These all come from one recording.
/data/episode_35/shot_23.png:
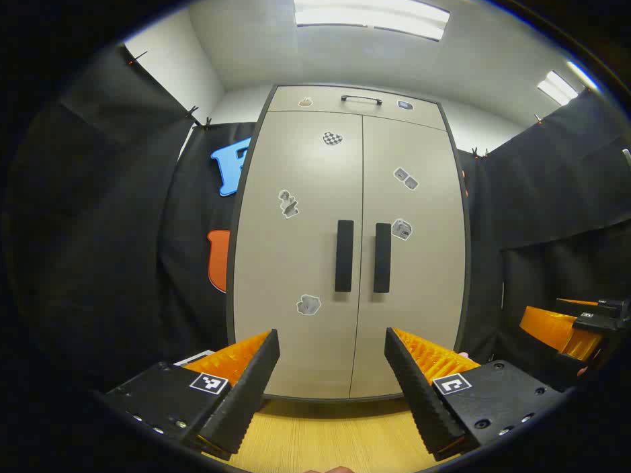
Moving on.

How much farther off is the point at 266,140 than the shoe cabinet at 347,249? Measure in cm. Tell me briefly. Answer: 7.1 centimeters, approximately.
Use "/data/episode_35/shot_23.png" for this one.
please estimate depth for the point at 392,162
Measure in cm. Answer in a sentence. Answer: It's roughly 41.4 centimeters from the lens.
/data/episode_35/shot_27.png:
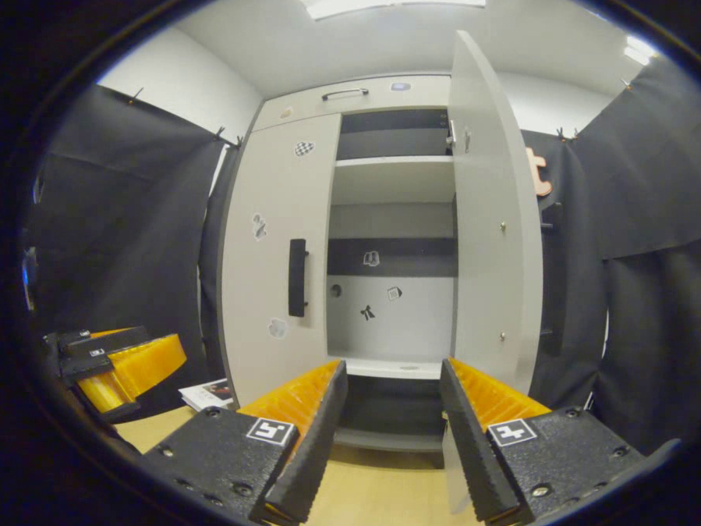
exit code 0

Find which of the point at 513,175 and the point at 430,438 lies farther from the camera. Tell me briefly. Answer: the point at 430,438
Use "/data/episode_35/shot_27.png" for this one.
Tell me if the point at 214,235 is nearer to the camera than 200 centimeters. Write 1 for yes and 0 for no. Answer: 1
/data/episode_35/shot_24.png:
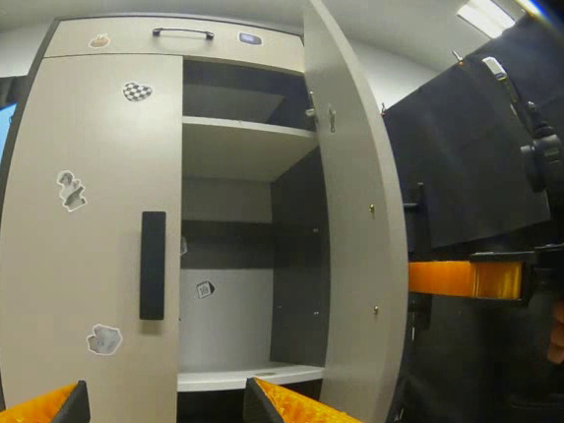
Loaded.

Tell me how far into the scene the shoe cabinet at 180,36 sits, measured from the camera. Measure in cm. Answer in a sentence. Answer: The camera is 46.7 centimeters from the shoe cabinet at 180,36.
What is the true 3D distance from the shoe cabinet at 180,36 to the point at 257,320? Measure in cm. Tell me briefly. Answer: Close to 68.8 centimeters.
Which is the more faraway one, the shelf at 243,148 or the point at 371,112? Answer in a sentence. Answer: The shelf at 243,148 is the farther one.
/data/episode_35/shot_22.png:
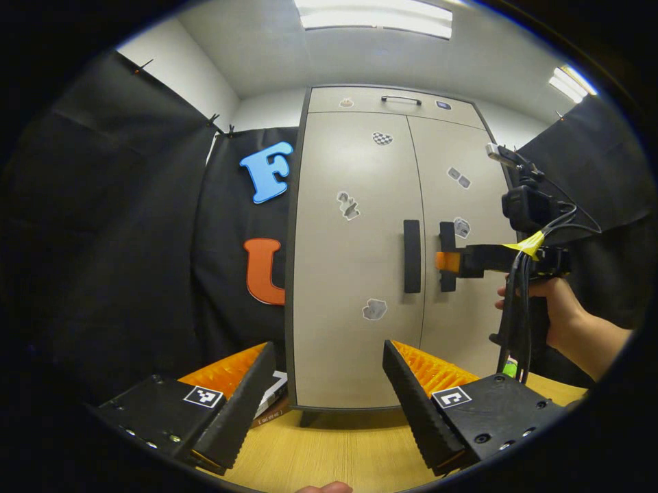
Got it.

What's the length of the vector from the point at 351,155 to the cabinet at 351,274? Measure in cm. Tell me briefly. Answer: Just about 26.6 centimeters.
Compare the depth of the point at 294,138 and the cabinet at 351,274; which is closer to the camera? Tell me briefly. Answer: Looks like the cabinet at 351,274.
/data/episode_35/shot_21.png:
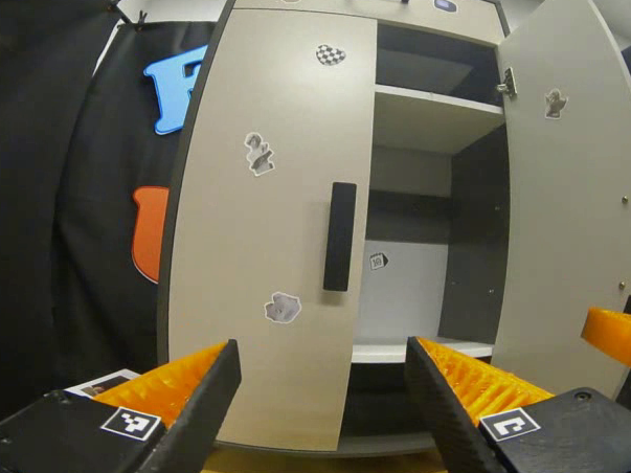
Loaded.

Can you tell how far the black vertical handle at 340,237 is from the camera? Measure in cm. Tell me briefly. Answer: Close to 37.0 centimeters.
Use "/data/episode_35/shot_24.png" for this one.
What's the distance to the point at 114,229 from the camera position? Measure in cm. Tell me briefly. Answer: 33.2 centimeters, roughly.
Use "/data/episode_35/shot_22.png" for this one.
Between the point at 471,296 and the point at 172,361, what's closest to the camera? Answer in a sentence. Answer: The point at 471,296 is closest.
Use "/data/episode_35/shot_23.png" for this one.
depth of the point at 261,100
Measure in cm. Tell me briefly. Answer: Somewhere near 144.7 centimeters.
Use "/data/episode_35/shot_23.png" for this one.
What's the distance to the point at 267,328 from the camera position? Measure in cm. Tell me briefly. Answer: Close to 36.4 centimeters.
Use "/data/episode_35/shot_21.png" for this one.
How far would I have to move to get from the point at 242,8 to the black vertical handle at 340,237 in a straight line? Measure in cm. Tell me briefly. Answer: 43.4 centimeters
